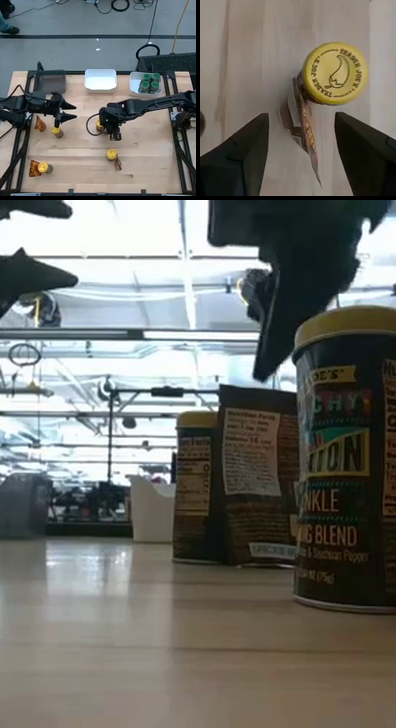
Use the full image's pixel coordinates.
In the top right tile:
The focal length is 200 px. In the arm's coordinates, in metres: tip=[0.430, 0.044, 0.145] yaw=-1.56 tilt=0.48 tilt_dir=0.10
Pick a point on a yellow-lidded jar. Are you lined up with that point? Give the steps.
Yellow-lidded jar: at (335, 73)
Where the gripper would land: (298, 117)
Error right in the picture: about 0.027 m
Error up in the picture: about 0.034 m
Picture right, in the arm's axes = (cos(yaw), sin(yaw)) = (cos(-1.56), sin(-1.56)) = (0.011, -1.000)
Picture up, in the arm's axes = (-sin(yaw), cos(yaw)) = (1.000, 0.011)
Move = error right * picture right + error up * picture up = 0.027 * (0.011, -1.000) + 0.034 * (1.000, 0.011) = (0.034, -0.027) m
New position = tip + move = (0.430, 0.044) + (0.034, -0.027) = (0.464, 0.017) m
Length of the move = sqrt(0.034^2 + (-0.027)^2) = 0.043 m
Lined up (within 0.02 m)? 0.043 >= 0.02, so no
